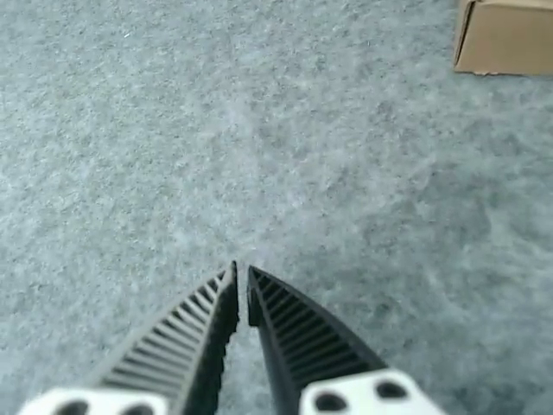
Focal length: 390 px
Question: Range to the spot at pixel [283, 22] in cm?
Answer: 24.4 cm.

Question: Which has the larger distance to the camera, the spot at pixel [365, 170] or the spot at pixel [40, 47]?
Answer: The spot at pixel [40, 47].

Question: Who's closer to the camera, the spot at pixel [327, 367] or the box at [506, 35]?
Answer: The spot at pixel [327, 367].

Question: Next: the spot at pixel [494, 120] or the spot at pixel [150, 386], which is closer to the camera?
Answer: The spot at pixel [150, 386].

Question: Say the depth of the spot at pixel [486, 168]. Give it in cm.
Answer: 17.9 cm.

